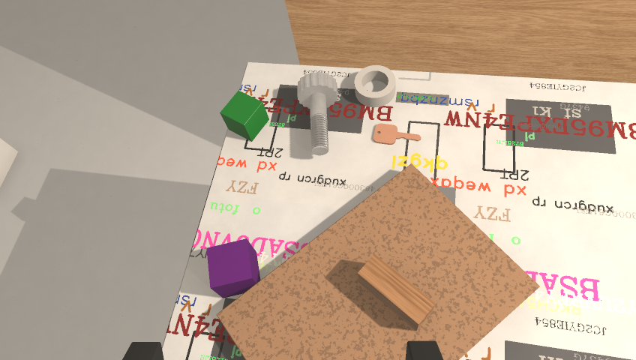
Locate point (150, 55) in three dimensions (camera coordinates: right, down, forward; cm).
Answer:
(-66.3, -49.1, 190.3)

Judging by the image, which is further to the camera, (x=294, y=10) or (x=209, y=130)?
(x=209, y=130)

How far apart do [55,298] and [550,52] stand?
1497 millimetres

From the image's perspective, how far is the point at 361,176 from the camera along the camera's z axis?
54.3 centimetres

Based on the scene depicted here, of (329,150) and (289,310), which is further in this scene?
(329,150)

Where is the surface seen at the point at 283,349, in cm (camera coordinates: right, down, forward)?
(-3.2, 15.6, 44.5)

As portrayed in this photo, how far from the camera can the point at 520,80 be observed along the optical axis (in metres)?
0.575

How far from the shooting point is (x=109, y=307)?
4.756ft

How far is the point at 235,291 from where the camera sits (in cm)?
48.6

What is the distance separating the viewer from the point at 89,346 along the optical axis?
1.403 metres

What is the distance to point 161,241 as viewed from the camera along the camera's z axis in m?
1.529

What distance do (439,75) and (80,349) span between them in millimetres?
1323

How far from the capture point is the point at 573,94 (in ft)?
1.829

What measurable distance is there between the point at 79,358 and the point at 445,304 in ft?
4.289

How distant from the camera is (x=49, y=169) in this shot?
1.712 m

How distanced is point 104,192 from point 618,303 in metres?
1.560

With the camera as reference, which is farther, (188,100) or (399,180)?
(188,100)
